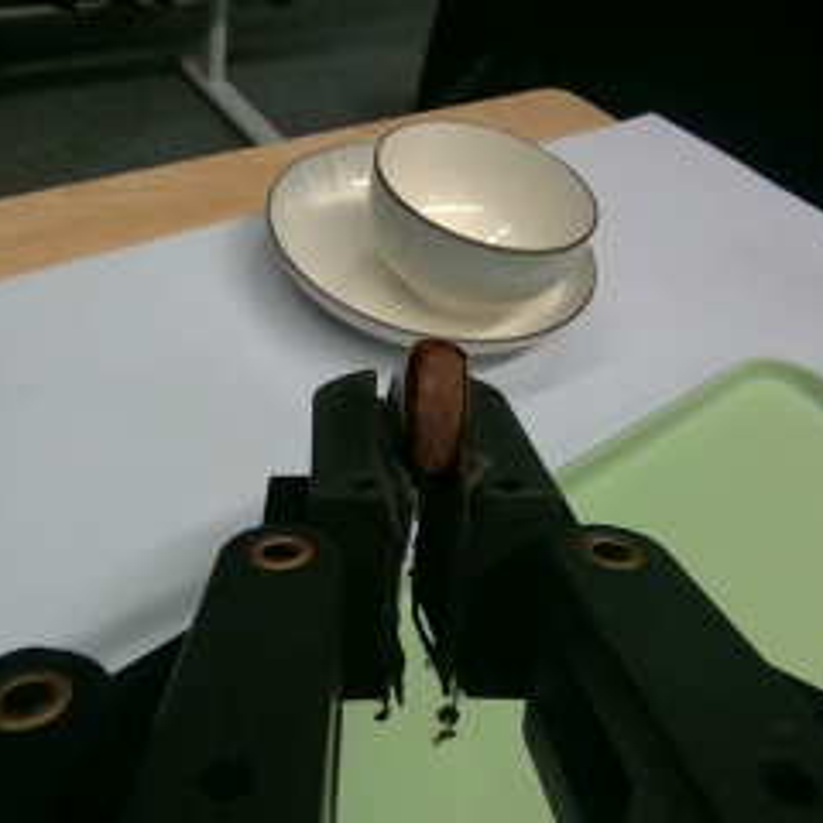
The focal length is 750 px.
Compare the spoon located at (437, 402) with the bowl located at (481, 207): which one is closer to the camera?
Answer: the spoon
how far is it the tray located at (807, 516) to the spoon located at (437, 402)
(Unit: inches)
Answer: around 13.1 inches
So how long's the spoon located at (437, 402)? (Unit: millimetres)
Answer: around 17 millimetres
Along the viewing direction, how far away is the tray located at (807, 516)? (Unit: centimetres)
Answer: around 34.4 centimetres
